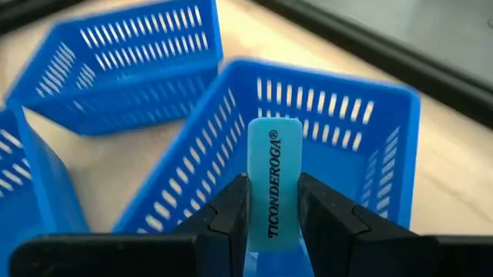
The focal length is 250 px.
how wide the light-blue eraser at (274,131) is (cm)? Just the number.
1.7
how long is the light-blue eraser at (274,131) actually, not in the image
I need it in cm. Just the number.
5.1
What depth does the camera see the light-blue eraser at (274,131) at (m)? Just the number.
0.094
